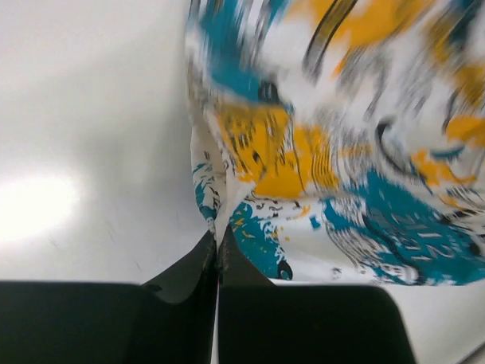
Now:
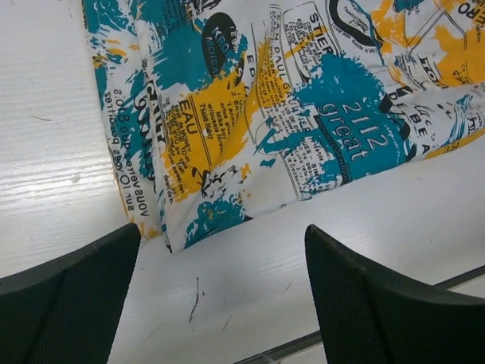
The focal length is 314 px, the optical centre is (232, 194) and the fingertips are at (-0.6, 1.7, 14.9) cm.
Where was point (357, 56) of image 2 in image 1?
[401, 184]
